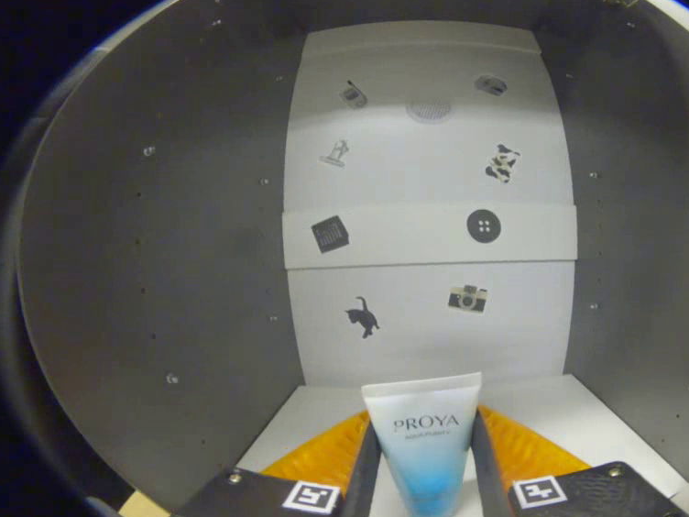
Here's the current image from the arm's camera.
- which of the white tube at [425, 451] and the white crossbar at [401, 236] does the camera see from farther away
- the white crossbar
